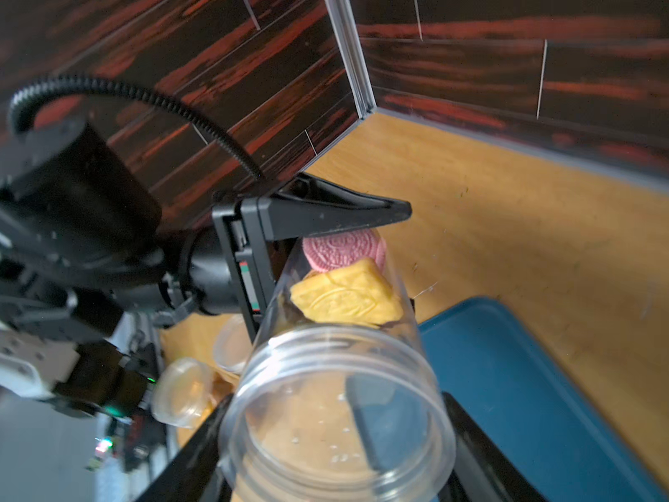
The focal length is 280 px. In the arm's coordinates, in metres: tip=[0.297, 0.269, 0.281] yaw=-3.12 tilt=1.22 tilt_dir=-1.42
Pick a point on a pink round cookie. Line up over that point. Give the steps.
Pink round cookie: at (333, 252)
Spot straight below the gripper: (422, 483)
Gap right in the image: about 0.001 m
Gap up in the image: about 0.062 m
Image right, in the arm's axes = (cos(yaw), sin(yaw)) = (cos(-3.12), sin(-3.12)) = (-1.000, -0.022)
Image up, in the arm's axes = (-sin(yaw), cos(yaw)) = (0.022, -1.000)
Move = gap right * image right + gap up * image up = 0.001 * (-1.000, -0.022) + 0.062 * (0.022, -1.000) = (0.000, -0.062) m
Goal = tip + move = (0.297, 0.269) + (0.000, -0.062) = (0.297, 0.207) m
Distance to move = sqrt(0.000^2 + (-0.062)^2) = 0.062 m
Already lined up (within 0.02 m)? 0.062 >= 0.02, so no
